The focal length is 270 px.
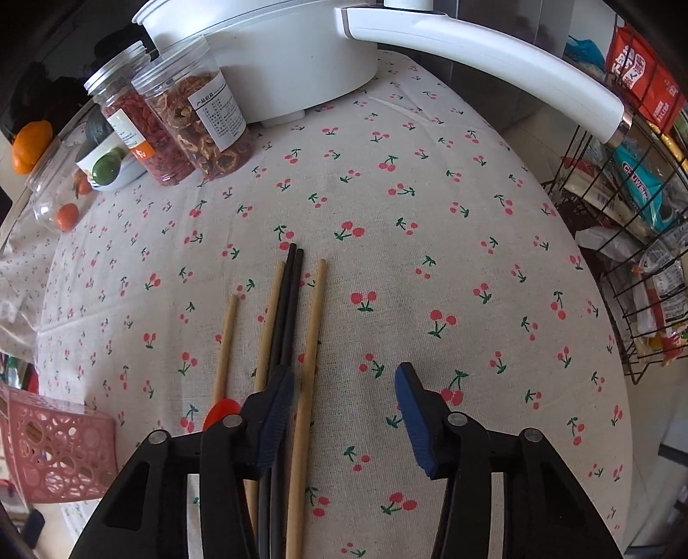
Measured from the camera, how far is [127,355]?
0.143 m

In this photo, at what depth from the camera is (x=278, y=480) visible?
0.108 m

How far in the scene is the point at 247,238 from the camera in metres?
0.160

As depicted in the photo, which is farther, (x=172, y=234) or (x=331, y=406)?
(x=172, y=234)

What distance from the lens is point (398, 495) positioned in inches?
4.05

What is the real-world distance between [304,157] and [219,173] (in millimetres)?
72

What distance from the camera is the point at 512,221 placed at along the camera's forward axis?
144 millimetres

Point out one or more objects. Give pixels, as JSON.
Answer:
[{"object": "long handle", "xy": [486, 65]}]

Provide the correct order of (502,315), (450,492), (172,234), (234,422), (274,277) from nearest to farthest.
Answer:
(450,492), (234,422), (502,315), (274,277), (172,234)

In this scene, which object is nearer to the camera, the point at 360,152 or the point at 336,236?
the point at 336,236

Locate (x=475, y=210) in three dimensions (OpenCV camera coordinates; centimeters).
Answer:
(8.4, -6.0, 14.9)

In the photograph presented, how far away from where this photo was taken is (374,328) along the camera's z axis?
0.133 m

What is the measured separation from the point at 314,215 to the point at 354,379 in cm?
10.1

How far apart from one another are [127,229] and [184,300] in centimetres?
13.2

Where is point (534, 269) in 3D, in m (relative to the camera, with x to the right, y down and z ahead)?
(0.115, -0.021, 0.132)

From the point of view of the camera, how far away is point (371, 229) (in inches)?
5.98

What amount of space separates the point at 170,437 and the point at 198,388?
0.072 meters

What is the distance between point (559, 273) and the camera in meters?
0.128
